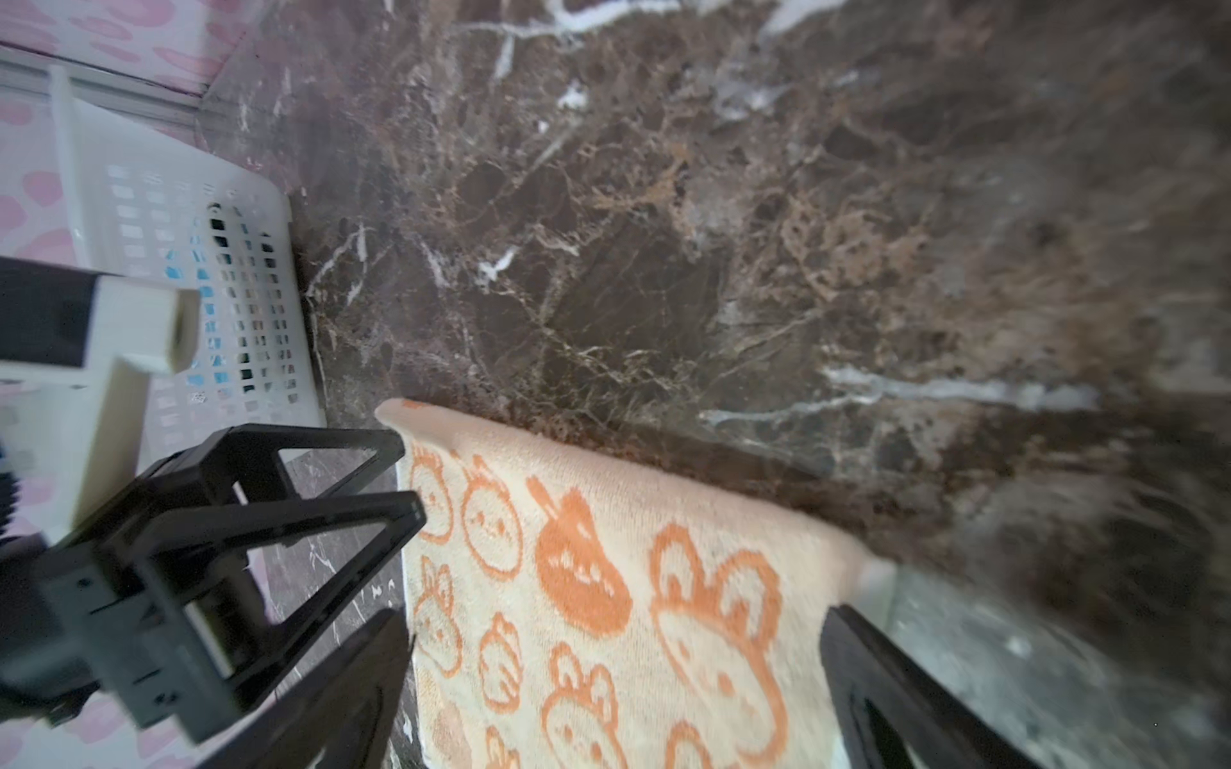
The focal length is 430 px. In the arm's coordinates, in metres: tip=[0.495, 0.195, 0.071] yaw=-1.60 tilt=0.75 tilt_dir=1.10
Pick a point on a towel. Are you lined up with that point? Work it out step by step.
Towel: at (622, 599)
Going straight down, the gripper lands at: (708, 541)
Gap right in the image ≈ -0.035 m
Gap up in the image ≈ -0.034 m
Image right, in the arm's axes = (cos(yaw), sin(yaw)) = (cos(-1.60), sin(-1.60)) = (-0.029, -1.000)
Image up, in the arm's axes = (-sin(yaw), cos(yaw)) = (1.000, -0.029)
Move = gap right * image right + gap up * image up = -0.035 * (-0.029, -1.000) + (-0.034) * (1.000, -0.029) = (-0.033, 0.036) m
Target = tip + move = (0.495, 0.195) + (-0.033, 0.036) = (0.462, 0.231) m
Distance to move = sqrt((-0.033)^2 + 0.036^2) = 0.049 m
Lined up (within 0.02 m)? 0.049 >= 0.02, so no
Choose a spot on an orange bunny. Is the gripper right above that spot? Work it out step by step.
Orange bunny: at (715, 620)
Going straight down, the gripper lands at: (708, 541)
Gap right in the image ≈ 0.003 m
Gap up in the image ≈ -0.025 m
Image right, in the arm's axes = (cos(yaw), sin(yaw)) = (cos(-1.60), sin(-1.60)) = (-0.029, -1.000)
Image up, in the arm's axes = (-sin(yaw), cos(yaw)) = (1.000, -0.029)
Move = gap right * image right + gap up * image up = 0.003 * (-0.029, -1.000) + (-0.025) * (1.000, -0.029) = (-0.025, -0.002) m
Target = tip + move = (0.495, 0.195) + (-0.025, -0.002) = (0.470, 0.193) m
Distance to move = sqrt((-0.025)^2 + (-0.002)^2) = 0.025 m
Lined up (within 0.02 m)? 0.025 >= 0.02, so no
